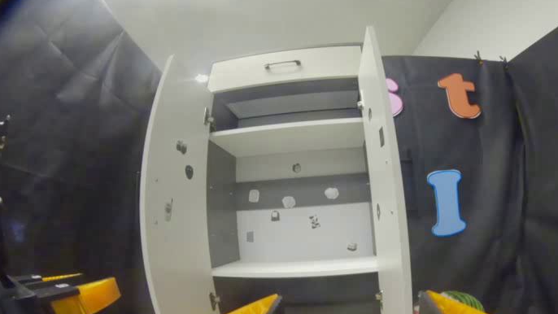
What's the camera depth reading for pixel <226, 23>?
76.4 inches
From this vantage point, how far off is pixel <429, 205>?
35.5 inches
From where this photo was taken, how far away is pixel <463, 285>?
30.2 inches
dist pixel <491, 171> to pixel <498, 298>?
27.3 inches
